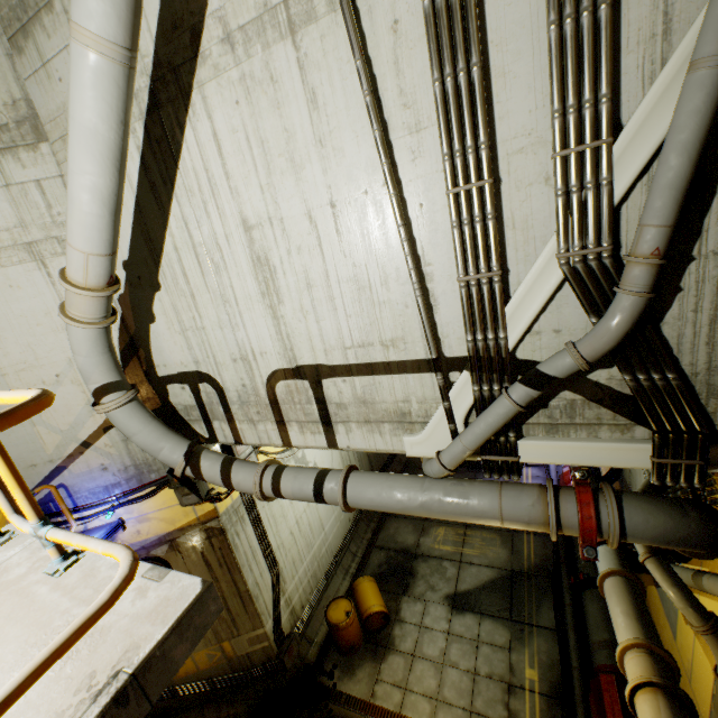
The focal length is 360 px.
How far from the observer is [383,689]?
8602 mm

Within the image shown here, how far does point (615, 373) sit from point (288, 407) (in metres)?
4.15

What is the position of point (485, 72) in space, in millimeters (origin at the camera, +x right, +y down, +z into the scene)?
(1101, -2501, 3133)

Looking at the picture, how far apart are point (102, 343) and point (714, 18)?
6759mm

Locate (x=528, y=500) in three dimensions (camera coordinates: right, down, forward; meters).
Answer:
(1.87, 1.56, 3.94)

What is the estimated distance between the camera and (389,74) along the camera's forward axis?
341cm

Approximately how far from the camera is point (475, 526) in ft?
41.1

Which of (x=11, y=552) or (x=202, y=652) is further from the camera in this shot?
(x=202, y=652)

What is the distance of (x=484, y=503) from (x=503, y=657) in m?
7.49

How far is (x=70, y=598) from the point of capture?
2.21 metres

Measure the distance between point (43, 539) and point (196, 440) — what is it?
3.63 metres

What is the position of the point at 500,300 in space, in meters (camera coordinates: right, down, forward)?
(1.43, -0.59, 3.62)

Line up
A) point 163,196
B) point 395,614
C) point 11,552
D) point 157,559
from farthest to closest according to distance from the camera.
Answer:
point 395,614, point 157,559, point 163,196, point 11,552

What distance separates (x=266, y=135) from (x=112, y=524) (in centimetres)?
748

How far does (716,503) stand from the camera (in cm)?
448

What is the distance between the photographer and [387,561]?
39.2 feet

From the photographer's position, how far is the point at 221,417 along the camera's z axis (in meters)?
6.18

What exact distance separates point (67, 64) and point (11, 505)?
561 centimetres

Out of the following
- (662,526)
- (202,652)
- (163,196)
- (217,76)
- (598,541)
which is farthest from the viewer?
(202,652)

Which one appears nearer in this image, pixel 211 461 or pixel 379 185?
pixel 379 185

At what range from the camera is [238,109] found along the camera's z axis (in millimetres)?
4098

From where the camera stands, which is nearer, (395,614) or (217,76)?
(217,76)

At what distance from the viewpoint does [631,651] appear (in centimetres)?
457
